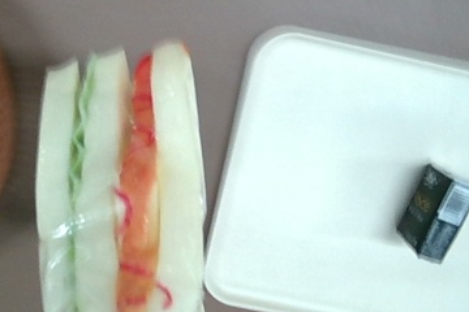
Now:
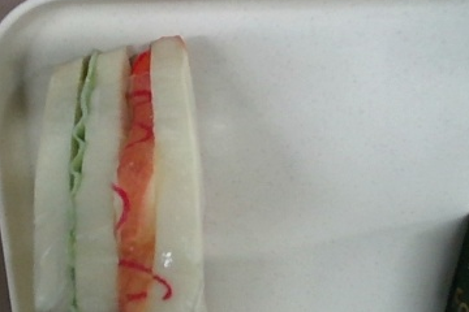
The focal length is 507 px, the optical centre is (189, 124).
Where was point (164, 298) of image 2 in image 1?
moved
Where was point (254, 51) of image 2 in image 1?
[367, 75]
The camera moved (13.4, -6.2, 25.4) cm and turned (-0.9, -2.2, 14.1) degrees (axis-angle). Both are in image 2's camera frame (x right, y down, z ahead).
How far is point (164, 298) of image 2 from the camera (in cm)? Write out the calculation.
Same point in image 1: it moved, so can't triangulate
Depth: about 12.3 cm
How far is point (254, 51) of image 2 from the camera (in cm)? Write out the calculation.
Same point in image 1: (367, 75)
Lens distortion: small
Without the rotation = (367, 75) rotated by (0.9, 2.2, -14.1) degrees = (371, 21)
Shift in x = 371 - 254 = 117 px
Pixels from centre = 371 - 189 = 182 px
Depth = (focal length * move right - pixels from centre * move ahead) / shift = (507 * 13.4 - 182 * 25.4) / 117 = (6793.8 - 4622.8) / 117 = 2171 / 117 = 18.6 cm
